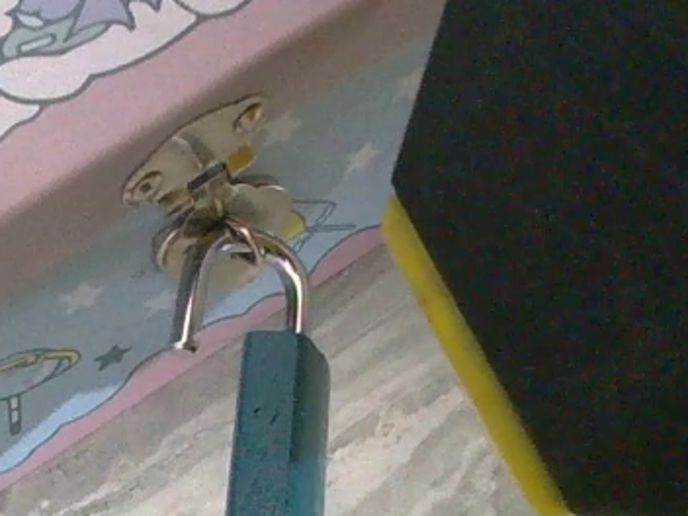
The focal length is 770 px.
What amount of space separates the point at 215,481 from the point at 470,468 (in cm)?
4.8

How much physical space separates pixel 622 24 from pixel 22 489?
13.5cm

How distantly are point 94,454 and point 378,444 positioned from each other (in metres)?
0.056

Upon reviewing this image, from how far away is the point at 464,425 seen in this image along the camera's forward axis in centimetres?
14.7

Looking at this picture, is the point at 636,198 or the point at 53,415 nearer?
the point at 636,198

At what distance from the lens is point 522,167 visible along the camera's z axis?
6.3cm

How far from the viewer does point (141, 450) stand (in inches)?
5.74

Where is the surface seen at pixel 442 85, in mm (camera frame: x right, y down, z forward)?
(8, -15, 70)

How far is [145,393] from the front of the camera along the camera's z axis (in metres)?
0.149

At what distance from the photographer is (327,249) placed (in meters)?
0.148

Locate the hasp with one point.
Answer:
[200,161]

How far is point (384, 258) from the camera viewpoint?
0.163 meters

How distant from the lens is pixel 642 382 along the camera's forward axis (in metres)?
0.057

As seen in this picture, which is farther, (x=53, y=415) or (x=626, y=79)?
(x=53, y=415)

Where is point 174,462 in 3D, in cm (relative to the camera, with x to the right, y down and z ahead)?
(-3.3, 4.0, 14.5)

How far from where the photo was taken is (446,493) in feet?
0.463

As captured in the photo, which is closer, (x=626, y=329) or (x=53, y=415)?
(x=626, y=329)

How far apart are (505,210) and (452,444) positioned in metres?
0.089
